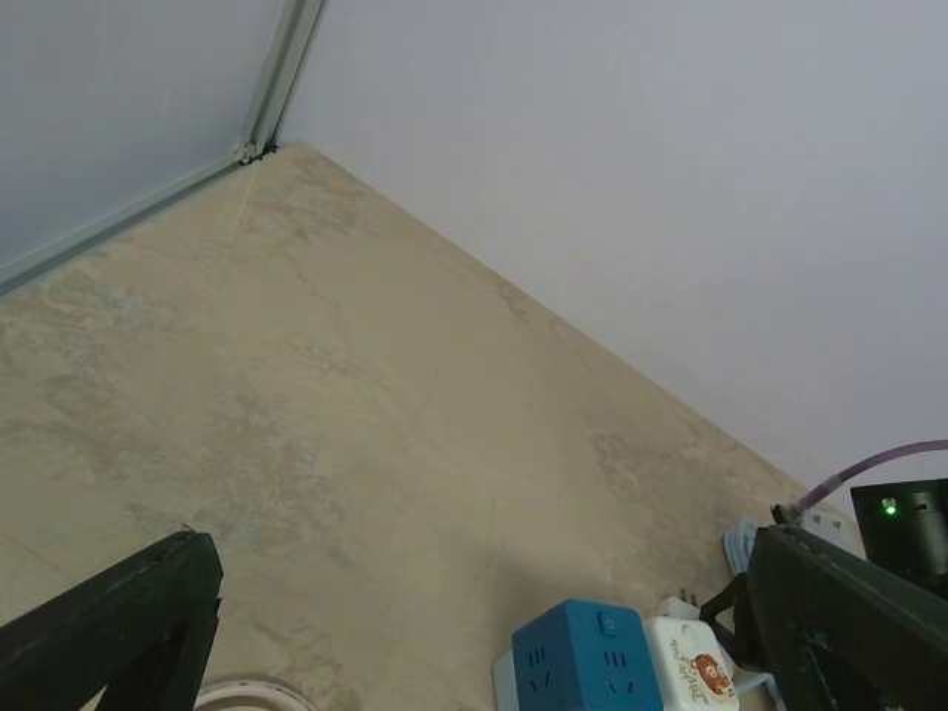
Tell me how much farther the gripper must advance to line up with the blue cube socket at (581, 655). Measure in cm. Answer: 14.4
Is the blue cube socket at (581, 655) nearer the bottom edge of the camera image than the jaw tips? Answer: yes
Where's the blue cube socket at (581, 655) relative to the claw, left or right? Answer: right
